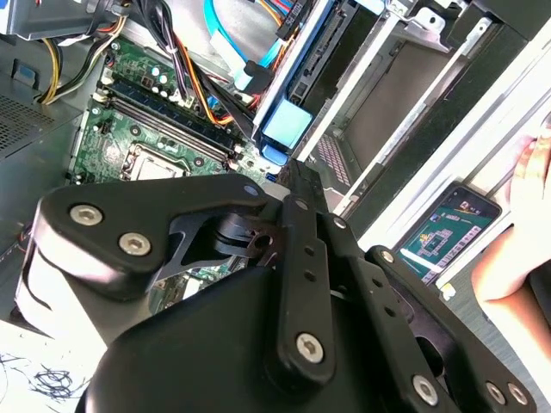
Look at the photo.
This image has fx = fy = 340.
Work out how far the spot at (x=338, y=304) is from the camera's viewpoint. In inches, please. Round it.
4 inches from the camera.
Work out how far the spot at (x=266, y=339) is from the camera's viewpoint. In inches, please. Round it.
3 inches from the camera.
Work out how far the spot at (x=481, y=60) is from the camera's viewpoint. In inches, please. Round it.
7 inches from the camera.
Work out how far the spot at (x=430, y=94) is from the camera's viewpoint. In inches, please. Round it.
8 inches from the camera.
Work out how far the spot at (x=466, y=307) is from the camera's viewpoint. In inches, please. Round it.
66 inches from the camera.
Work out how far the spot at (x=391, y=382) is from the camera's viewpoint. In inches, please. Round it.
3 inches from the camera.
